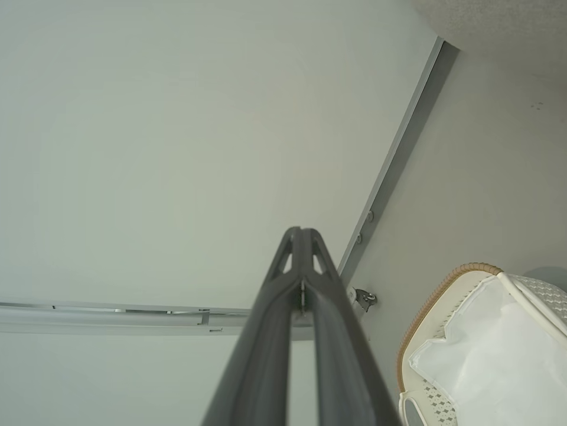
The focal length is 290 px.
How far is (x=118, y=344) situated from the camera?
77.0 centimetres

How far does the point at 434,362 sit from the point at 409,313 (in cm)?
21.8

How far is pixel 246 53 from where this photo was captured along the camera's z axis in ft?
1.940

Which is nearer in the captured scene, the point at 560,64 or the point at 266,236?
the point at 560,64

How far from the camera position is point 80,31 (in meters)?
0.532

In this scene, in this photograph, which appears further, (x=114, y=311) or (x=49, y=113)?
(x=114, y=311)

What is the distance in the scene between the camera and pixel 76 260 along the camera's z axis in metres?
0.800

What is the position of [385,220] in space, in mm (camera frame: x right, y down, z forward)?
(303, 24, 850)

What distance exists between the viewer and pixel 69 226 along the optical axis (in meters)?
0.739

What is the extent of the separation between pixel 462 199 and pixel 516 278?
0.289 m

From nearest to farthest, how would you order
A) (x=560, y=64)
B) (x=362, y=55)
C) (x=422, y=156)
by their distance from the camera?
(x=560, y=64), (x=362, y=55), (x=422, y=156)

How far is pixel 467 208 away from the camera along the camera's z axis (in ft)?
1.883

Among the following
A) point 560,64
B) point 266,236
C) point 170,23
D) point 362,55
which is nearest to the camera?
point 560,64

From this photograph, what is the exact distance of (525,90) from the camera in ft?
1.567

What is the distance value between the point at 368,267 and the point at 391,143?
0.393 meters

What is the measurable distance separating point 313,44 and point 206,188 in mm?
414

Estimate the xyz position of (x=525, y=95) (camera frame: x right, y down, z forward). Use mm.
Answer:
(424, -206, 479)

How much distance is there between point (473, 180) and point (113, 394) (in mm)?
930

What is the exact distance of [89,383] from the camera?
2.227ft

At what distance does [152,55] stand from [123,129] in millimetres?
171

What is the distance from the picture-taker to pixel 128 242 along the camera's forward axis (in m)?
0.793

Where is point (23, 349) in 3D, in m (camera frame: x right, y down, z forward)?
(-0.637, 0.335, 0.699)
